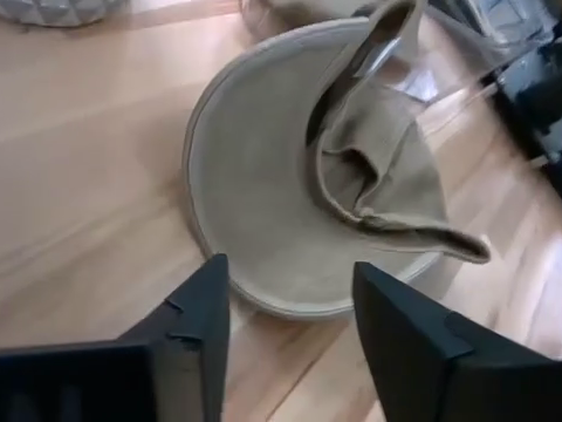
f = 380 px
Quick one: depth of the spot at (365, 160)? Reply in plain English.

The depth is 0.279 m.

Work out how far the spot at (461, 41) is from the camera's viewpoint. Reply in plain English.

0.489 m.

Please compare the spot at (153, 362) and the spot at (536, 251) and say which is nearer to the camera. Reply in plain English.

the spot at (153, 362)

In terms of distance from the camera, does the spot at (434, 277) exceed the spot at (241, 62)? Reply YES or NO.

YES

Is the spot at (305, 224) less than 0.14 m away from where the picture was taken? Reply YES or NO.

NO

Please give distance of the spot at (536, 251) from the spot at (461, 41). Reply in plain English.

About 0.277 m.

